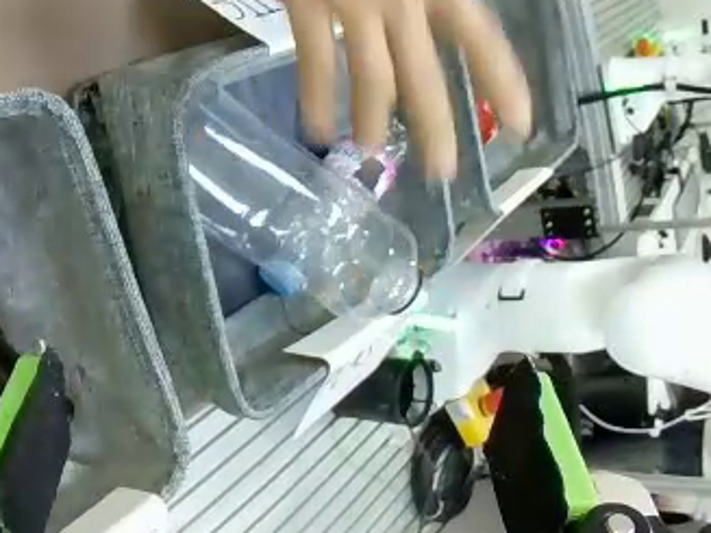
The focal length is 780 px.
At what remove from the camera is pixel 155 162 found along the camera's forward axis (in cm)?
44.9

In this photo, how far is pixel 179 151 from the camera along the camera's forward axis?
0.439 m

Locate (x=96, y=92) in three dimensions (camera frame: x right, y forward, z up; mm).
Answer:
(-165, 476, 112)

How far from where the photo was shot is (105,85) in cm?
47.3

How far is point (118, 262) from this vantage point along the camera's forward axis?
0.392 m

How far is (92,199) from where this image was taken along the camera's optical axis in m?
0.385

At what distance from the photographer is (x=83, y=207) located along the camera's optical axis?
39.0 cm

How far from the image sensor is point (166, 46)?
55.3cm

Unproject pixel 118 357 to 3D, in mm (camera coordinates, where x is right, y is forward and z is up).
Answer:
(-130, 419, -52)

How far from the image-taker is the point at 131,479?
43.5 cm

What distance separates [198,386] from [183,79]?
0.632 feet

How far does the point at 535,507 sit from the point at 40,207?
356mm

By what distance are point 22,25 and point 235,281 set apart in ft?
0.829

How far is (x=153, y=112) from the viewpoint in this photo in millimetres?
444

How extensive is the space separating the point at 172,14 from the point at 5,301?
0.260 metres

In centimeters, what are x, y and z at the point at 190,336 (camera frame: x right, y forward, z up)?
(-10.1, 47.6, -4.4)
